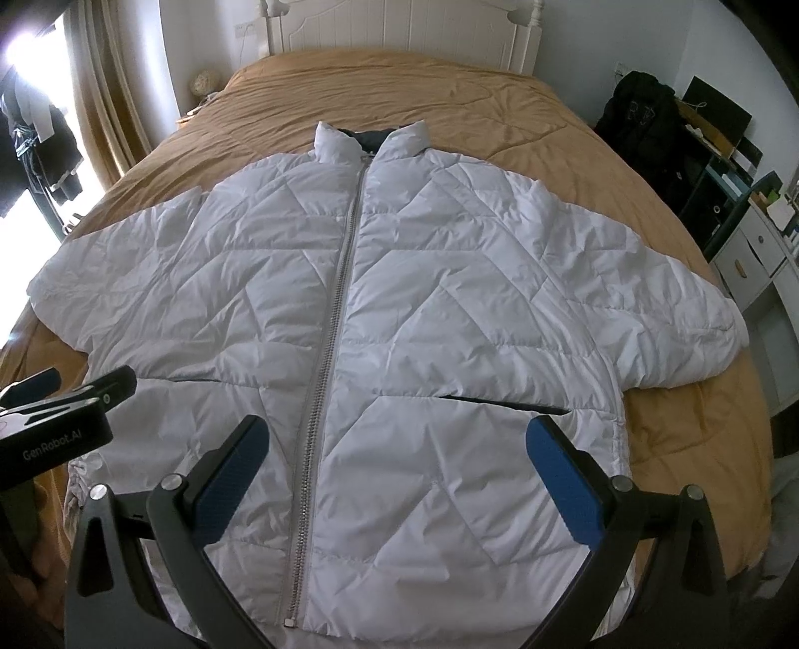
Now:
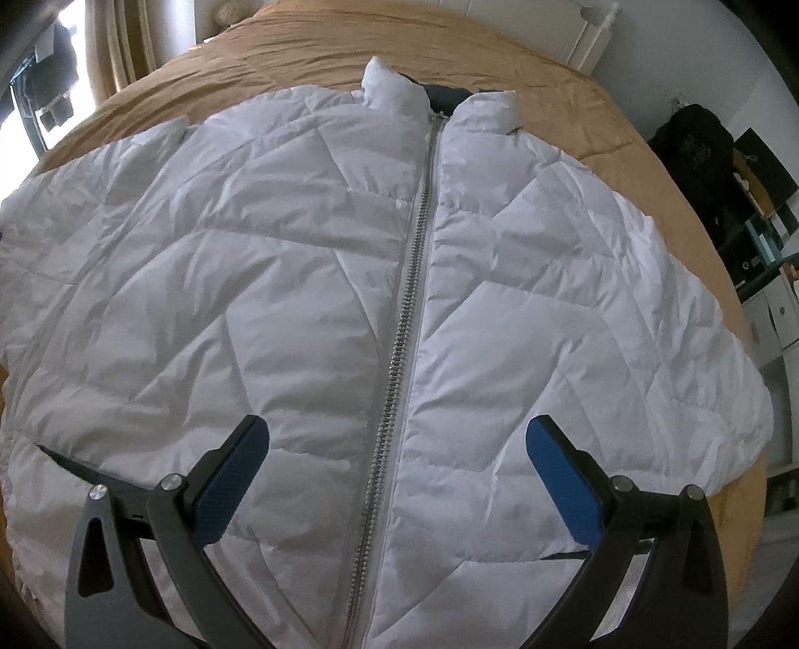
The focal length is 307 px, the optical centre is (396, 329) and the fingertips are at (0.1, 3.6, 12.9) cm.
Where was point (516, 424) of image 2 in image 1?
[406, 317]
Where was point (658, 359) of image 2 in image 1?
[544, 273]
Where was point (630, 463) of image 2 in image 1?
[514, 340]
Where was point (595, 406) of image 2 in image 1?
[471, 303]
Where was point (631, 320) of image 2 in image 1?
[511, 251]
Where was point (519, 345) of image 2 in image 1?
[406, 275]
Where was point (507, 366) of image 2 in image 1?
[398, 286]
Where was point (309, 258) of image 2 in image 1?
[287, 255]
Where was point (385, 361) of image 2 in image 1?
[330, 296]
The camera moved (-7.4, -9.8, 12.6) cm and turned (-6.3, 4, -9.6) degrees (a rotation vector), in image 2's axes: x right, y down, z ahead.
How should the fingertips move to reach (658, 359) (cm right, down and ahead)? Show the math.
In image 1: (544, 273)
Lens distortion: too large to triangulate
Estimated depth ≈ 19.6 cm
Right of the camera ≈ 23.2 cm
Down from the camera ≈ 2.6 cm
Offset = (right, down, depth) - fingertips = (23.2, 2.6, 19.6) - (0.1, 3.6, 12.9) = (23.1, -1.0, 6.7) cm
Between the fingers? no
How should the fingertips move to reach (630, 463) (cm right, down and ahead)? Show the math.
In image 1: (514, 340)
Lens distortion: too large to triangulate
Estimated depth ≈ 15.2 cm
Right of the camera ≈ 16.4 cm
Down from the camera ≈ 9.4 cm
Offset = (right, down, depth) - fingertips = (16.4, 9.4, 15.2) - (0.1, 3.6, 12.9) = (16.3, 5.8, 2.3) cm
Between the fingers? no
